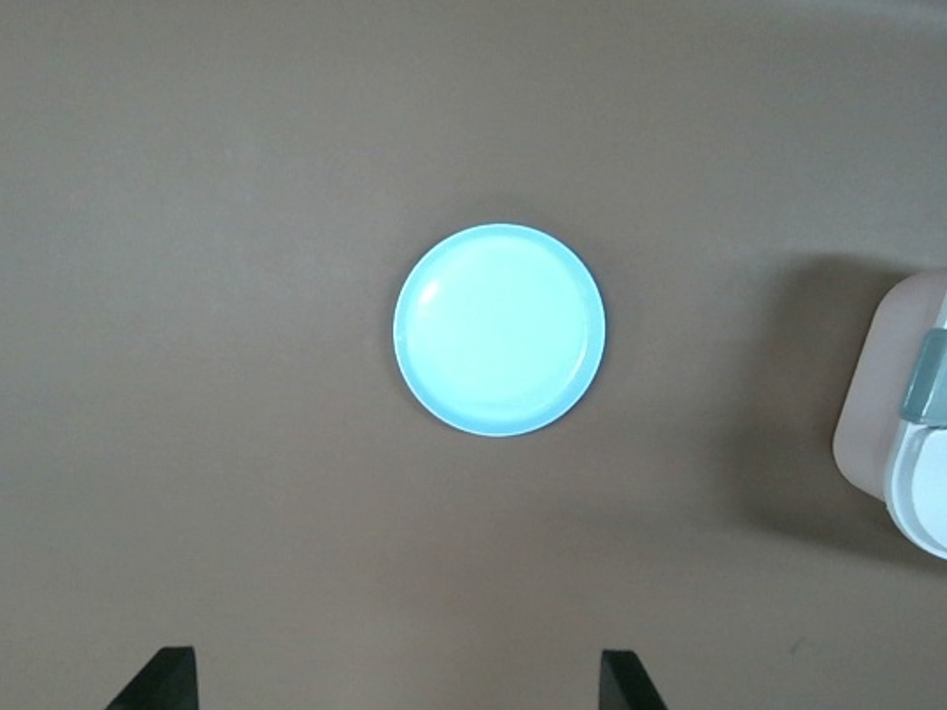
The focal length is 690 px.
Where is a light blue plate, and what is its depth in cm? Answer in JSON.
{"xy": [499, 309], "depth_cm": 60.9}
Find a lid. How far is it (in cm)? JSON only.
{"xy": [942, 474], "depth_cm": 46.6}
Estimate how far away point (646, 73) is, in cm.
58.0
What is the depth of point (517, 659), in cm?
66.6
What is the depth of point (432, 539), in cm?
65.3
